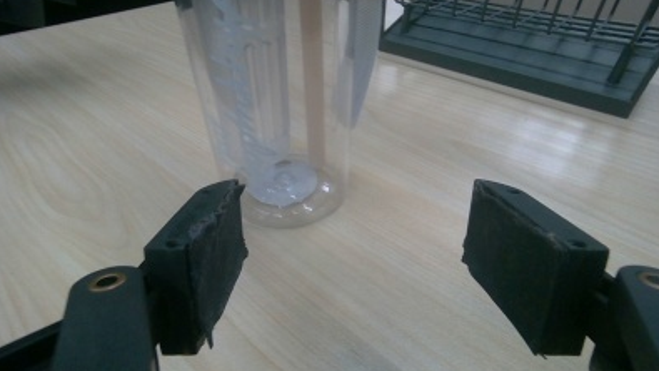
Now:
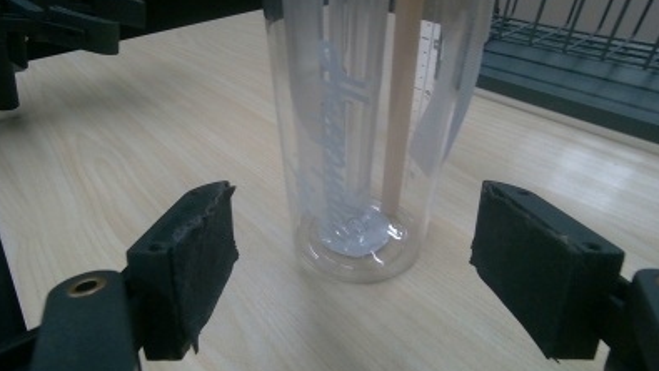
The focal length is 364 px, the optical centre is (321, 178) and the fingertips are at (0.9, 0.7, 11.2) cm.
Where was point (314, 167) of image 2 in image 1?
[231, 125]
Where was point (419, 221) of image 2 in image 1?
[340, 171]
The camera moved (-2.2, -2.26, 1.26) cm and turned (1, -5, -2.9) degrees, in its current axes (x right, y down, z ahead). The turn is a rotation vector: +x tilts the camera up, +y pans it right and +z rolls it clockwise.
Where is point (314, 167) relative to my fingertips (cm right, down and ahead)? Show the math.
Same point in image 1: (231, 125)
Lens distortion: small
Corrected for the turn = (231, 125) rotated by (-1, 5, 2.9) degrees = (267, 129)
Parallax in x = 267 - 314 = -47 px
Pixels from centre = 267 - 321 = -54 px
Depth = (focal length * move right - pixels from centre * move ahead) / parallax = (364 * (-2.2) - (-54) * 1.26) / (-47) = (-800.8 - (-68.04)) / (-47) = -732.76 / (-47) = 15.6 cm
Right of the camera = (x - centre x) * depth / focal length = (314 - 321) * 15.6 / 364 = -0.3 cm
Down from the camera = (y - centre y) * depth / focal length = (167 - 178) * 15.6 / 364 = -0.5 cm
Offset = (right, down, depth) - fingertips = (-0.3, -0.5, 15.6) - (0.9, 0.7, 11.2) = (-1.2, -1.2, 4.4) cm
Would closing now pinch that exact spot? no
